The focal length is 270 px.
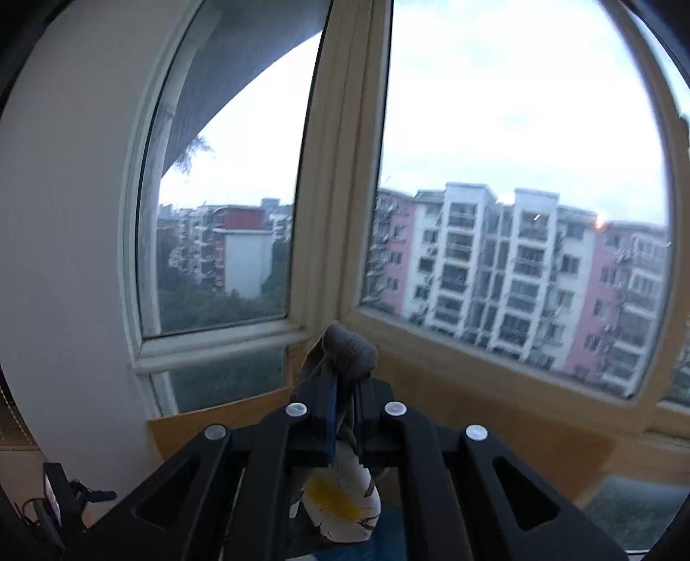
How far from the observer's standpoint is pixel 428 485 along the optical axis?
4.4 cm

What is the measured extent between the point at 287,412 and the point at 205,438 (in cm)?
2.6

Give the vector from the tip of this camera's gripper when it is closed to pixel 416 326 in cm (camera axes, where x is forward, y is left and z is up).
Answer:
(34.9, -13.1, -3.0)

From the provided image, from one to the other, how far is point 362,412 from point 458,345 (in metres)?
0.39

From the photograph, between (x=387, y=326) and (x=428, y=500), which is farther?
(x=387, y=326)

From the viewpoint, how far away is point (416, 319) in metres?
0.49

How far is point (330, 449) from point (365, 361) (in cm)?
3.6

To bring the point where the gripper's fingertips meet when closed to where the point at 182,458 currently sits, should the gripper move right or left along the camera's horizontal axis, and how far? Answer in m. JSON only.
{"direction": "left", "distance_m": 0.045}

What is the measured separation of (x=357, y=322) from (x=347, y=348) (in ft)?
1.43

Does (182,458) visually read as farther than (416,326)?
No

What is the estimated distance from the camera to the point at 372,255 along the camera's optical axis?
526 mm

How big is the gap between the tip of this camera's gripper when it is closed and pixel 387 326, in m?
0.37

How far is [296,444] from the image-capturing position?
64 millimetres

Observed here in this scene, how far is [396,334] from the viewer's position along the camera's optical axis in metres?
0.47

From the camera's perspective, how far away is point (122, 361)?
357 mm

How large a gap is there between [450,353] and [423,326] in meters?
0.08

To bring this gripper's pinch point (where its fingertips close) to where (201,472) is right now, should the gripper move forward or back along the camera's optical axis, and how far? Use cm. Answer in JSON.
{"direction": "back", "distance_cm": 8.3}

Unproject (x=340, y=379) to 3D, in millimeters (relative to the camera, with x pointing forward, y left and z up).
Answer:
(93, 2, -32)

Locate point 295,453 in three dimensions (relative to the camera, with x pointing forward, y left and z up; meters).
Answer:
(0.062, 0.014, -0.045)

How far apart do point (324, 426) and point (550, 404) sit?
407 millimetres

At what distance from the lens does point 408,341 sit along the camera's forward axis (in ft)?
1.50

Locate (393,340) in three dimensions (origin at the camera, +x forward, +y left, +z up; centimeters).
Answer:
(47.5, -8.9, -9.1)

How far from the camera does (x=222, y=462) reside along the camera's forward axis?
0.173 feet

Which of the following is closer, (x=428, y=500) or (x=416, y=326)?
(x=428, y=500)

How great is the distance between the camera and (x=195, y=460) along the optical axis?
0.05 meters
